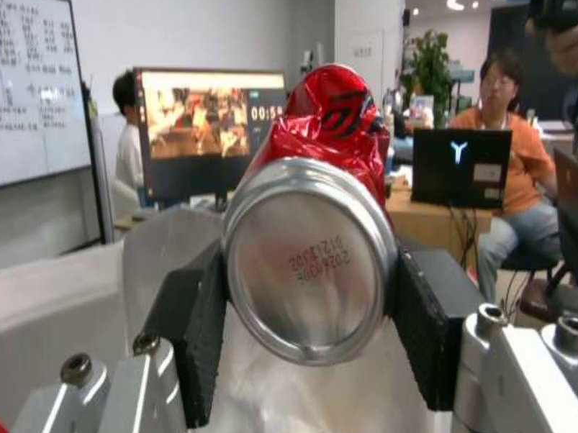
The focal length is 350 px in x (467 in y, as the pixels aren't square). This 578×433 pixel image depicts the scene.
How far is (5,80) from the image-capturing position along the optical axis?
2005 mm

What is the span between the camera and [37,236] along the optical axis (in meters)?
2.45

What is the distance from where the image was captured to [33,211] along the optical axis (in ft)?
7.95

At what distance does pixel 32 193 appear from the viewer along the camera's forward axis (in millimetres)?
2420

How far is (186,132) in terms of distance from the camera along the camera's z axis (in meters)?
1.23

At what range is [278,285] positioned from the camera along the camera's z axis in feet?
0.35

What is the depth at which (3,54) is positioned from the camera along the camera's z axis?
2004 mm

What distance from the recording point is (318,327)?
0.353ft
